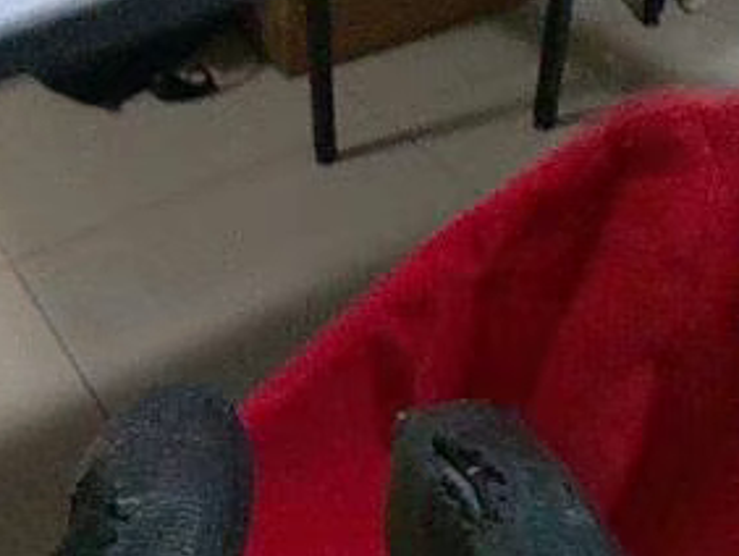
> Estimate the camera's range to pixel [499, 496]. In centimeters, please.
7.3
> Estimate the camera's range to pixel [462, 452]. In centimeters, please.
7.9
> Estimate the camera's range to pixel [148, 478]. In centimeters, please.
7.3
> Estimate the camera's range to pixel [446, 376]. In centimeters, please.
23.9
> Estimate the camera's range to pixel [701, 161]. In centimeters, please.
20.0
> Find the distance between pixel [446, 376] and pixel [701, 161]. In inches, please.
2.8
